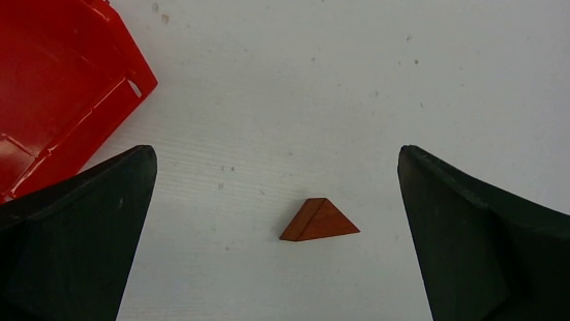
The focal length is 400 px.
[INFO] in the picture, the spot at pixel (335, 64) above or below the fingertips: above
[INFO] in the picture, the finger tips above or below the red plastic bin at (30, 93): below
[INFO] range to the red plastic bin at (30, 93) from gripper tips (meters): 0.204
